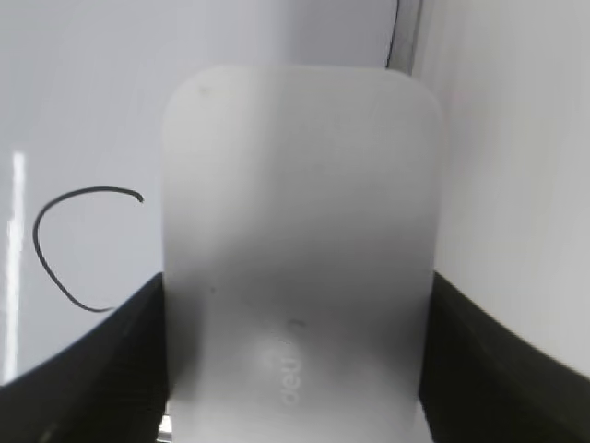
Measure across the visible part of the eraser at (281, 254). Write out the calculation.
Actual span ≈ 5.9 cm
Opposite edges: (164, 254), (433, 254)
Span in the image = 433 - 164 = 269 px
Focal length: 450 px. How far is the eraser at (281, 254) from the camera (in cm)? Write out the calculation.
Distance from the camera = focal length * actual span / span in the image = 450 * 5.9 / 269 = 9.9 cm
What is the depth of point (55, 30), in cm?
25.4
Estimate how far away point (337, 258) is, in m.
0.099
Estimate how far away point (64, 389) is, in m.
0.068
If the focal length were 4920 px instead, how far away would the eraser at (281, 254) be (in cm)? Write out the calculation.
Distance from the camera = focal length * actual span / span in the image = 4920 * 5.9 / 269 = 107.9 cm
